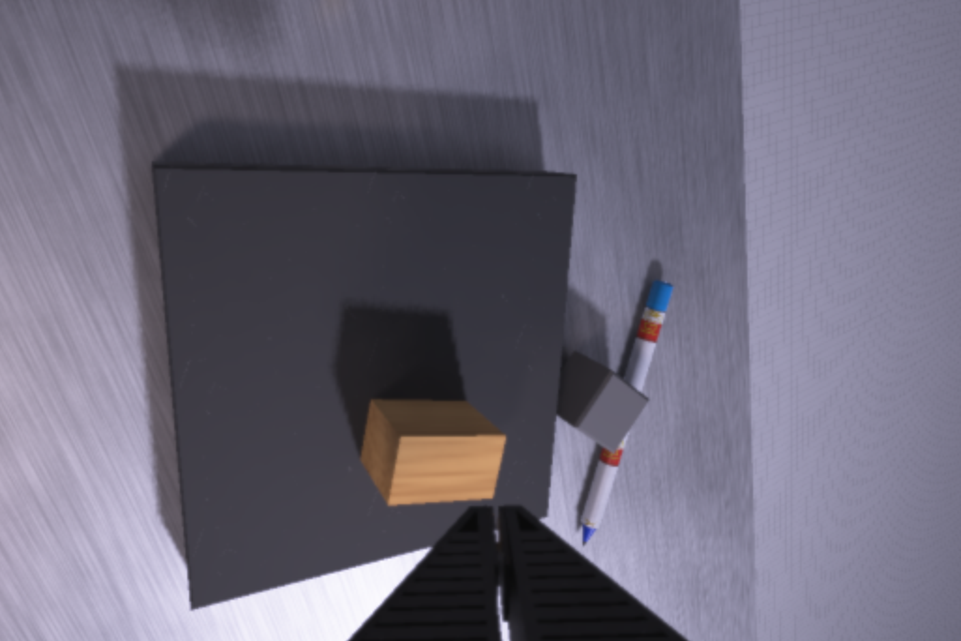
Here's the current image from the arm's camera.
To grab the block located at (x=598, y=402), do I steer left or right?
Right.
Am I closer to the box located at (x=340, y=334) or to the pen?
The box.
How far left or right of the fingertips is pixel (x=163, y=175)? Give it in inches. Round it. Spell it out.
Left: three inches.
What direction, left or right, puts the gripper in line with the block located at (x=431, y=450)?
Left.
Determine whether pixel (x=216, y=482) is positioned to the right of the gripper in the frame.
No.
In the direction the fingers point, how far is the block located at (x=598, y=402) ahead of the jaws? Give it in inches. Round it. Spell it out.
Four inches.
